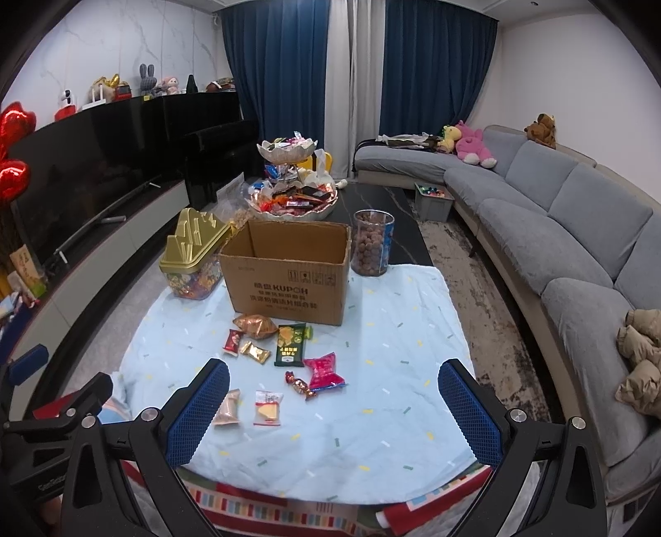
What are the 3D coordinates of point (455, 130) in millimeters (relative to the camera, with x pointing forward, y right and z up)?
(2075, 1261, 1595)

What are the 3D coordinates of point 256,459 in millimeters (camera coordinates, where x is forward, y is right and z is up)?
(296, -115, -258)

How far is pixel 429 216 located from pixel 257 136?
6.743 feet

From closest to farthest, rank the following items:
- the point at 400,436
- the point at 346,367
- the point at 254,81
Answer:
the point at 400,436
the point at 346,367
the point at 254,81

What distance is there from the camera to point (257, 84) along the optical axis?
205.6 centimetres

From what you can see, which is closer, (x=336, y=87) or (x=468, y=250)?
(x=468, y=250)

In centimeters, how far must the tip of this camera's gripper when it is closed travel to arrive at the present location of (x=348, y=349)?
34.6

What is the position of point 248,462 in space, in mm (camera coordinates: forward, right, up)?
(291, -126, -262)

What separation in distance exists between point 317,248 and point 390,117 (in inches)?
99.20

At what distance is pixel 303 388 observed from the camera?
38.5 cm

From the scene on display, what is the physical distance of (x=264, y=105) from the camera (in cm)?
220.1

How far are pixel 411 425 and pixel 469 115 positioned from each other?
3.139m

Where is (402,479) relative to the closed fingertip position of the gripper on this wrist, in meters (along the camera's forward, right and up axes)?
(0.145, 0.095, -0.241)

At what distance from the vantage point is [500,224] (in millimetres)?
1010

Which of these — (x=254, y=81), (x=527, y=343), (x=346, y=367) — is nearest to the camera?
(x=346, y=367)

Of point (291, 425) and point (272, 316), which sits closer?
point (291, 425)

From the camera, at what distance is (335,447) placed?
0.320 metres

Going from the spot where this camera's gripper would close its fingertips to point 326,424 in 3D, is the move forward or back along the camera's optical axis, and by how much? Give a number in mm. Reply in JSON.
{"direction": "forward", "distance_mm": 221}

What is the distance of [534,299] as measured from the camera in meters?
0.786

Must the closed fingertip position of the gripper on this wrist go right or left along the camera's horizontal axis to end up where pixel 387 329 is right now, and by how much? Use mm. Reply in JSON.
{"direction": "right", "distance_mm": 106}

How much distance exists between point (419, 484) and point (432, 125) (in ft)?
9.900

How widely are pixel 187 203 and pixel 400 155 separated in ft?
5.728

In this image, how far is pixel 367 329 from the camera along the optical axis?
0.502 meters

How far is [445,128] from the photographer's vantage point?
212.5cm

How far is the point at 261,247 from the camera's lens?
0.584m

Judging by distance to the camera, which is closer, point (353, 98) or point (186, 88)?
point (186, 88)

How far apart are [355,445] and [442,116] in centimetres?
301.1
